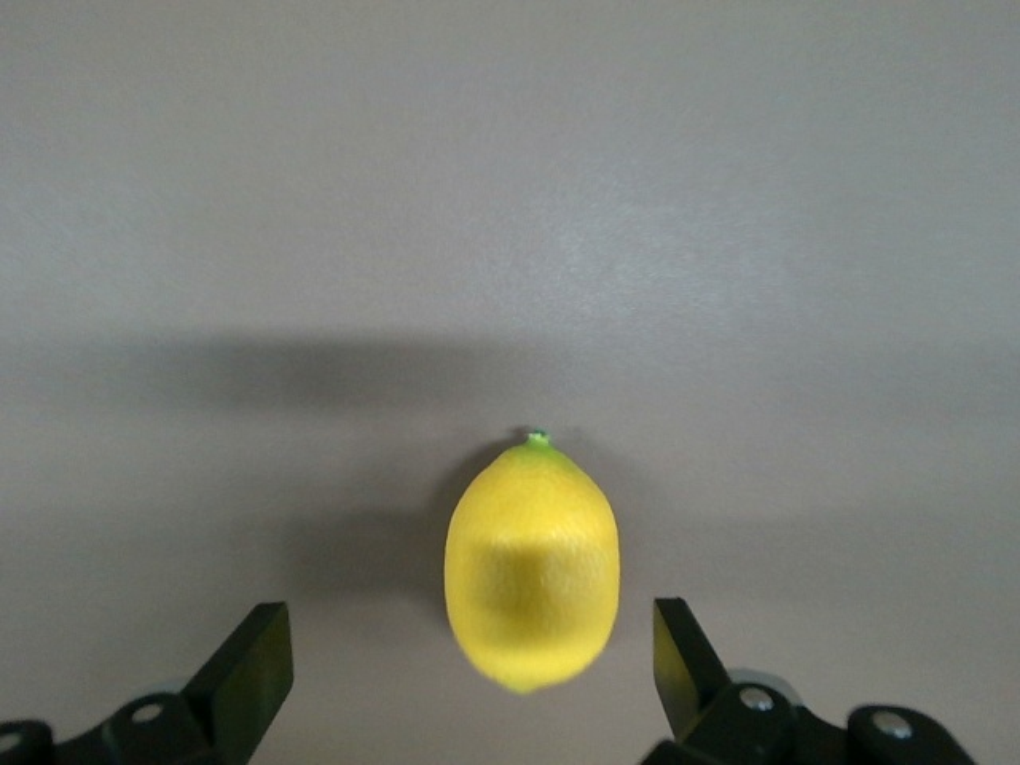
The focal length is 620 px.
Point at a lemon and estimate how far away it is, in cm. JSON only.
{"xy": [531, 566], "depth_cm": 19.9}
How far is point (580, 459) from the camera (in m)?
0.256
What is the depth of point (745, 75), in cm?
24.0
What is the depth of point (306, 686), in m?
0.265
